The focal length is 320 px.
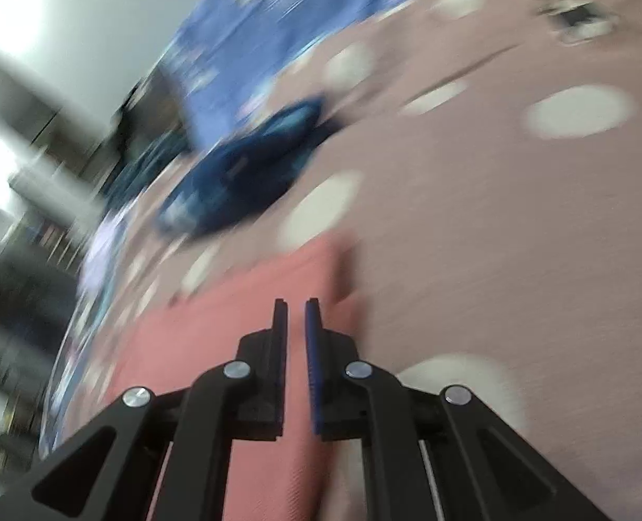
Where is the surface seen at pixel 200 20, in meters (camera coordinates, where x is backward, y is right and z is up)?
(-0.807, -0.394, 0.806)

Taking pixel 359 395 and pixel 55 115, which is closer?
pixel 359 395

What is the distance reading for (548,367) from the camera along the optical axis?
0.093m

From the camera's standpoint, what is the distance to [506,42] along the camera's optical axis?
25.6 centimetres

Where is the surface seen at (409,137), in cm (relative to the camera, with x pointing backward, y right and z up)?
(-23.1, 7.0, 9.4)

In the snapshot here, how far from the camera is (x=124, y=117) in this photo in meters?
1.198

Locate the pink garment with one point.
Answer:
[239,312]

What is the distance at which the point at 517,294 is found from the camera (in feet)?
0.380

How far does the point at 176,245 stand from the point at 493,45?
0.631m

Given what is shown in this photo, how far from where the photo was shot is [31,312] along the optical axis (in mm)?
3125

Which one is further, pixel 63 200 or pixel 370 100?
pixel 63 200

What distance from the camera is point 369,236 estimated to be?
0.193 m

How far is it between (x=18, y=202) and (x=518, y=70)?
4782mm

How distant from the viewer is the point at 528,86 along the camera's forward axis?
0.204 metres

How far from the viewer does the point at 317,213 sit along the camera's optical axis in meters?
0.247

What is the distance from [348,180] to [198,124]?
95.3 centimetres

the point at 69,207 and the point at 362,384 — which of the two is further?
the point at 69,207

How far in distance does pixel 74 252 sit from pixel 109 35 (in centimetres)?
368.2
